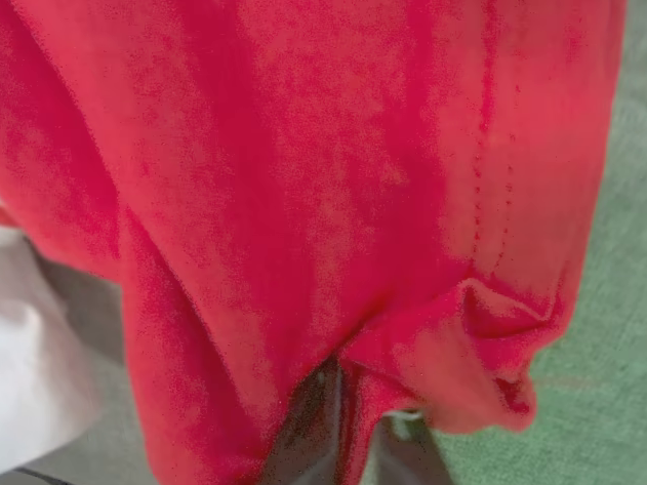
How far away does pixel (627, 239) sit from the point where this was shot? A rough figure will do. Answer: 0.10 m
Measure pixel (642, 302) to pixel (525, 17), straight line. A rough figure will do. Answer: 0.06 m
Tell me how far it is between pixel (341, 82) and pixel (627, 239). A rough figure will do. Answer: 0.06 m
How far away from the viewer does pixel (617, 146) sit? A rough figure will do. Answer: 0.09 m
how far between pixel (646, 98) and pixel (617, 146)
A rough figure will do. Answer: 0.01 m
Find out if pixel (418, 47) is farther than 0.13 m from the camera
Return a boolean. Answer: false
Depth reading at pixel (646, 98)? A rough figure will do. Answer: 0.09 m
Pixel (525, 17) vs pixel (642, 302), which is nearer the lens? Answer: pixel (525, 17)
